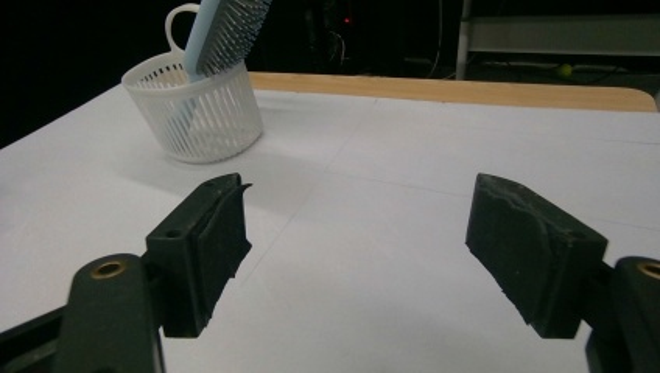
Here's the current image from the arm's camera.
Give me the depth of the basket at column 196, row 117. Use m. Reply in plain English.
The estimated depth of the basket at column 196, row 117 from the camera is 0.331 m.
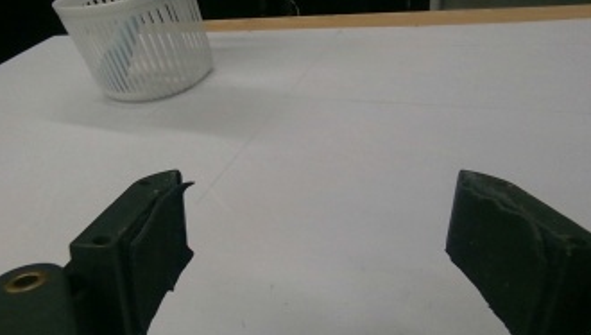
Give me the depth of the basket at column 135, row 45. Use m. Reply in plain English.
The estimated depth of the basket at column 135, row 45 from the camera is 0.340 m.
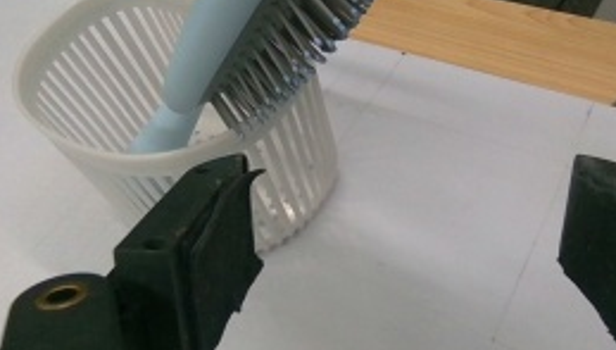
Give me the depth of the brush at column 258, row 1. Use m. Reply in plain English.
The estimated depth of the brush at column 258, row 1 from the camera is 0.139 m.
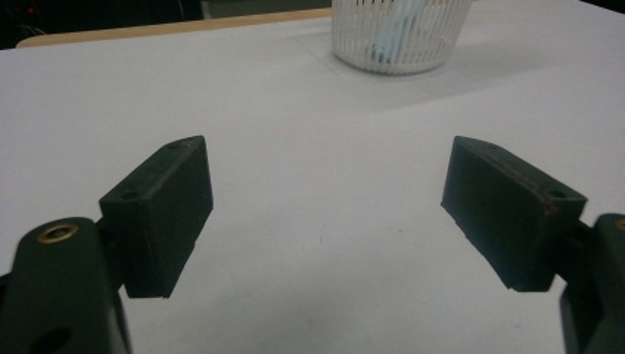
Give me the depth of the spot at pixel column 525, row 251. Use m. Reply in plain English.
The estimated depth of the spot at pixel column 525, row 251 from the camera is 0.075 m.
